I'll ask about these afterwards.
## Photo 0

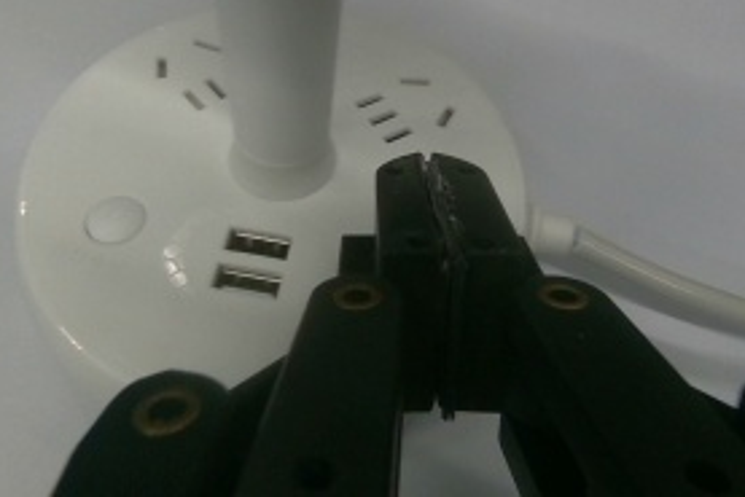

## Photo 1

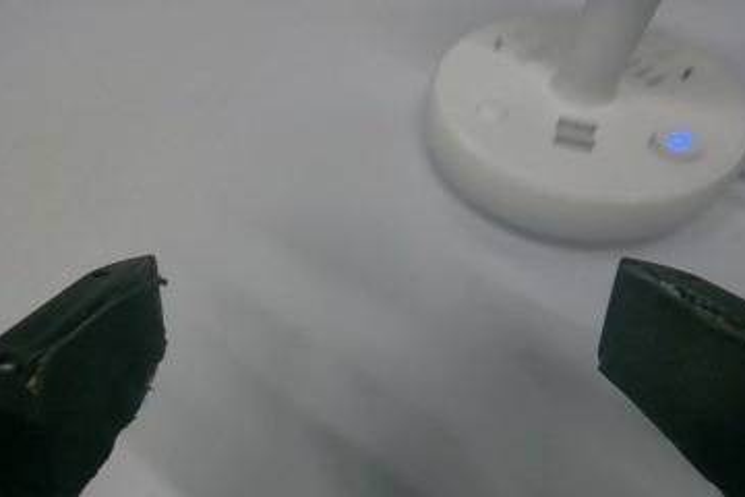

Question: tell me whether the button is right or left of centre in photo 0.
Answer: Left

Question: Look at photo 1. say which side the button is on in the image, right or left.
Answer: Right

